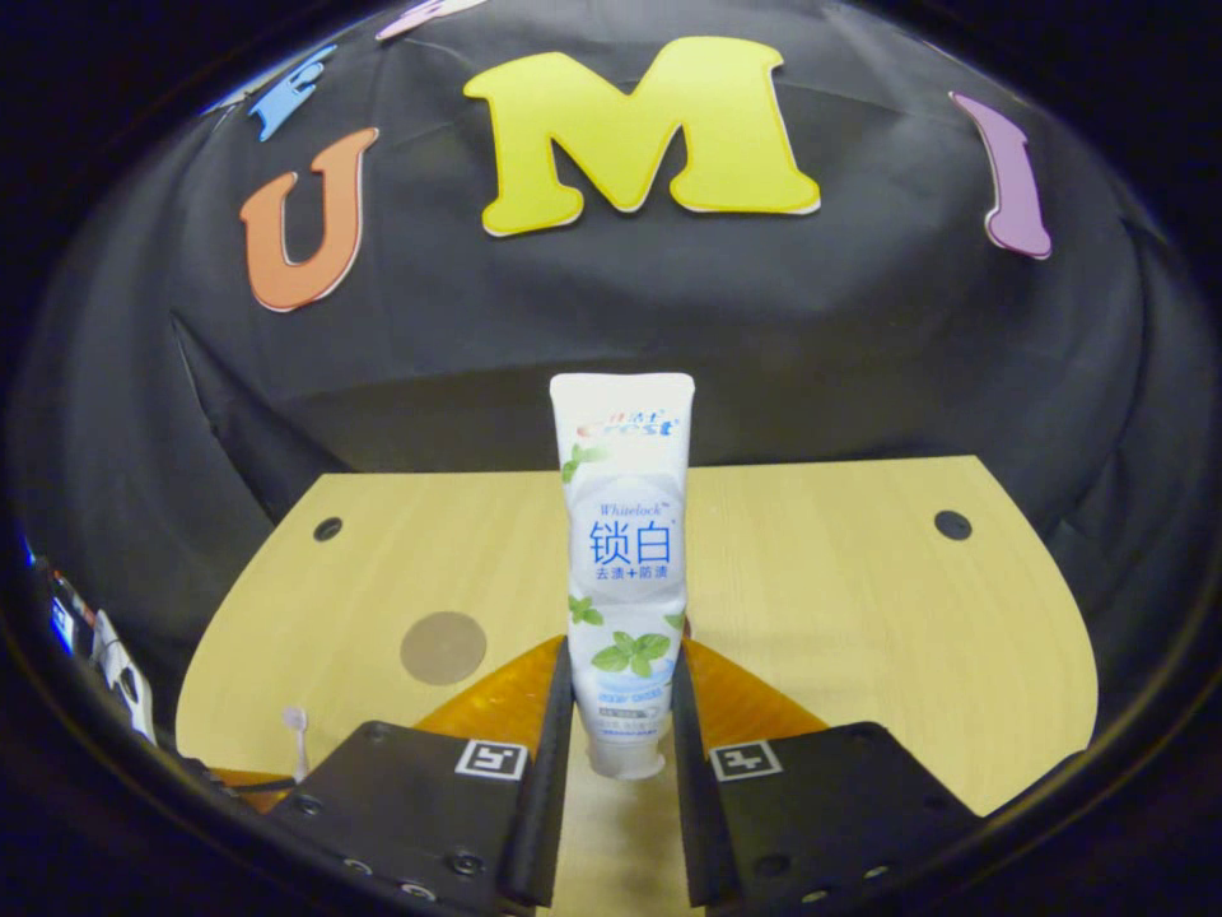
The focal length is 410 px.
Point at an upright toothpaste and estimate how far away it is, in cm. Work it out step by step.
Location: (625, 547)
Endpoints: (568, 576), (685, 576)
Size in pixels = 685 − 568 = 117 px
Physical size ≈ 3.4 cm
Distance from the camera = focal length × physical size ÷ size in pixels = 410 × 3.4 ÷ 117 = 11.9 cm
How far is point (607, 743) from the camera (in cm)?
10.8
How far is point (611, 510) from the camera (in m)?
0.114
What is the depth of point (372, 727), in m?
0.063
